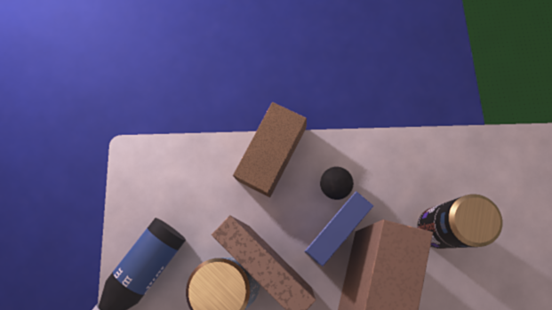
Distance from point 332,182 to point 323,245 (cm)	13.9
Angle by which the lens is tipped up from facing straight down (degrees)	13
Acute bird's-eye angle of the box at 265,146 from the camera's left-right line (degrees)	63
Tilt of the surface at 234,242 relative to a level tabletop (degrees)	0
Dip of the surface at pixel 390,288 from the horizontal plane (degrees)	0
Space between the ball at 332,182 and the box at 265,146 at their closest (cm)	4.9
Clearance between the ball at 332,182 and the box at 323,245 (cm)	0.9
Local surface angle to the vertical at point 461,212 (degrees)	90
